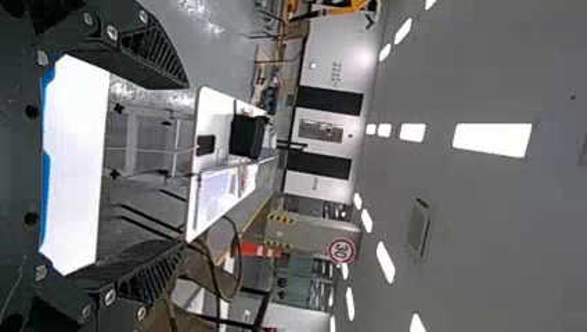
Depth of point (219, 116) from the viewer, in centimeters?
129.7 centimeters.

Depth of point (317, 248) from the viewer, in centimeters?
774.8 centimeters.

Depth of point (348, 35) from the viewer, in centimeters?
861.6 centimeters.

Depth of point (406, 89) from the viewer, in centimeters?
574.1 centimeters.

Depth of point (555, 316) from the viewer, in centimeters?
182.2 centimeters.

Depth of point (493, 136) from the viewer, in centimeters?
273.1 centimeters.

